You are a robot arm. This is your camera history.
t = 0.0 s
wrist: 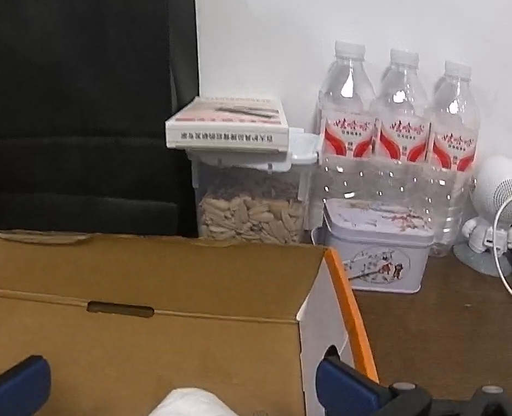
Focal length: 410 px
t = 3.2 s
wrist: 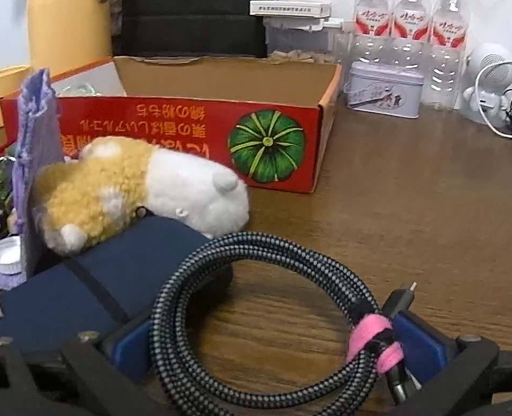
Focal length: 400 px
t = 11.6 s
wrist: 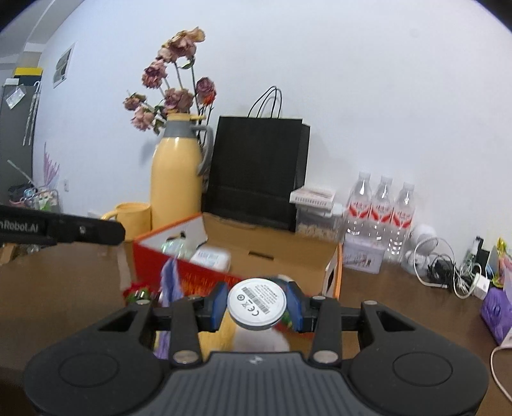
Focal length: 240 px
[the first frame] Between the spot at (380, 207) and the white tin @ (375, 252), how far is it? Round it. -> 0.07 m
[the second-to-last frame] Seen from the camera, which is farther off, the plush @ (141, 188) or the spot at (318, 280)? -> The plush @ (141, 188)
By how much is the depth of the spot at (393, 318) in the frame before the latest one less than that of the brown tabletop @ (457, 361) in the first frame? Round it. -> 0.16 m
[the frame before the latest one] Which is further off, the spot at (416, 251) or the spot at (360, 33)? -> The spot at (360, 33)
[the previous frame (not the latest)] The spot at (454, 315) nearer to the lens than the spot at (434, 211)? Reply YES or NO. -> YES
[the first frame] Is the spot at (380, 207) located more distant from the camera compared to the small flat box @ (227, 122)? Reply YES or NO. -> YES
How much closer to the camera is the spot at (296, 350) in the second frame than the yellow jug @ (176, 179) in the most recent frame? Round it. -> 0.36 m
